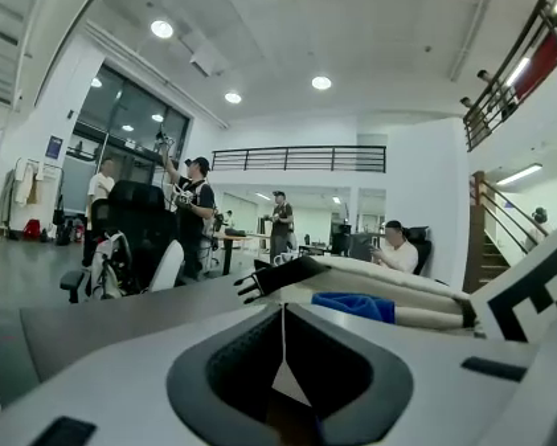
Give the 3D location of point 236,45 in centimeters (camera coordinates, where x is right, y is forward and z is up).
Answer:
(-116.1, 414.0, 474.0)

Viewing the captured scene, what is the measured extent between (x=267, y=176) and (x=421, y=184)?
4753mm

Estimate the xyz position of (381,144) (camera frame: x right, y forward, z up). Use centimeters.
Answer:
(312.5, 534.4, 232.7)

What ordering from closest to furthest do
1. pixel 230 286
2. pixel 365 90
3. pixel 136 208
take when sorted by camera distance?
pixel 230 286 < pixel 136 208 < pixel 365 90

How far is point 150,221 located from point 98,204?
0.33 meters

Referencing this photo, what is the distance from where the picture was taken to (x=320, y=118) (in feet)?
19.57

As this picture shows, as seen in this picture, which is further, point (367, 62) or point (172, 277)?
point (367, 62)

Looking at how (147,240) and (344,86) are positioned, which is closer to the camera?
(147,240)

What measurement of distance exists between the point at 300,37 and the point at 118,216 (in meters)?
5.61

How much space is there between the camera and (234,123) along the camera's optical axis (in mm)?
7006

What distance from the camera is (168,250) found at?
832mm

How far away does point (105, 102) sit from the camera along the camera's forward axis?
349.6 cm

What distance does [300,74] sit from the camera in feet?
16.50

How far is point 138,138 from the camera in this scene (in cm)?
458.4

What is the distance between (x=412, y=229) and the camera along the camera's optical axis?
188.1cm

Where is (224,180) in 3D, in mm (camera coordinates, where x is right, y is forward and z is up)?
(-1892, 6705, 1464)

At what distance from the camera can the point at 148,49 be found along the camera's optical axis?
3.55m

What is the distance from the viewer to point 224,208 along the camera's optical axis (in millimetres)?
7310

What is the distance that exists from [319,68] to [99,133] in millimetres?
6106

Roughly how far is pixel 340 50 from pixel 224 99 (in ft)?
13.78

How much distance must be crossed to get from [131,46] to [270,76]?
4.03m

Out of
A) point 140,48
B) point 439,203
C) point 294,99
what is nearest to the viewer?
point 439,203

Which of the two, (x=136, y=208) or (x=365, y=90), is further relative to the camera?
(x=365, y=90)
